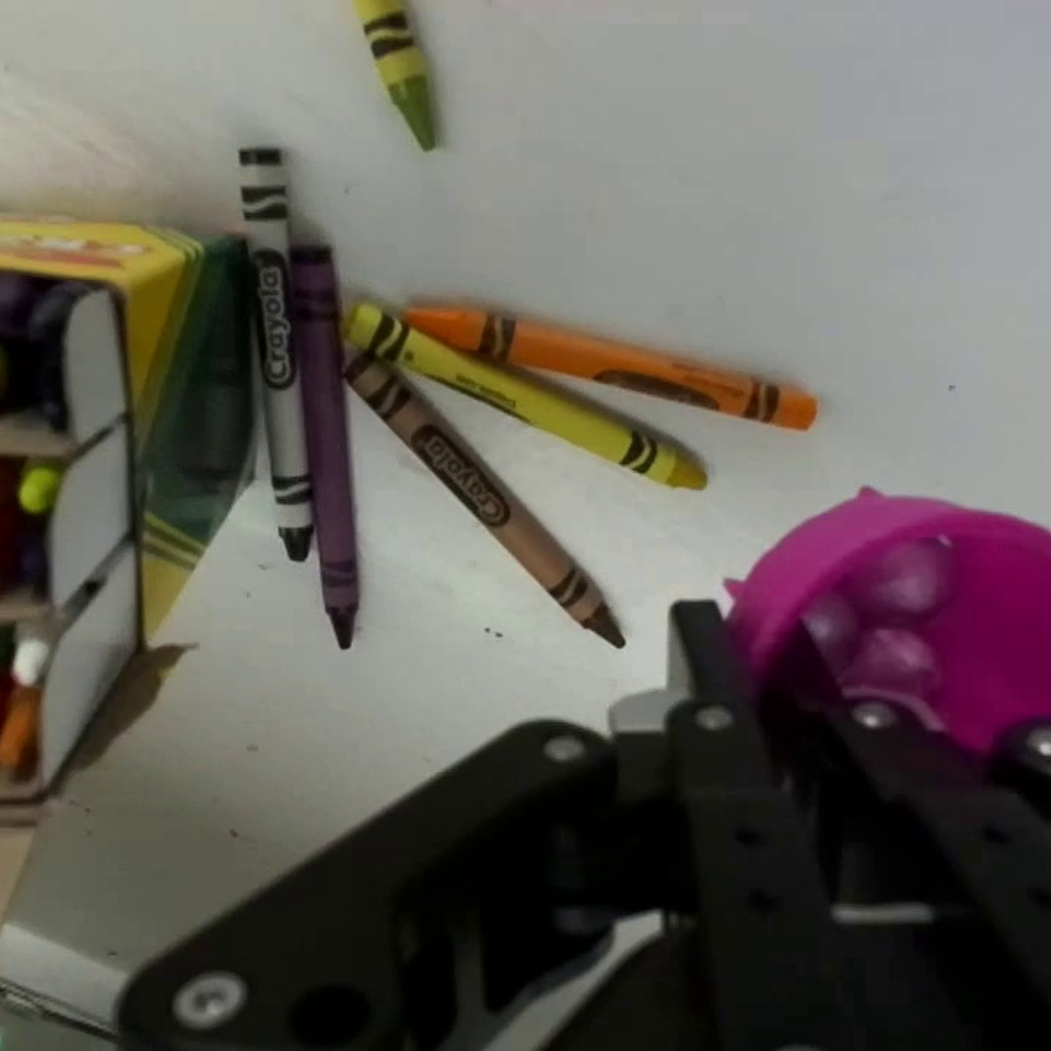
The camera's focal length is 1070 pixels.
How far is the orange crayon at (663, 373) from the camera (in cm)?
23.4
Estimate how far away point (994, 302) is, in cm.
23.7
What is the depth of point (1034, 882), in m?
0.091
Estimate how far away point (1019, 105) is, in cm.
22.3
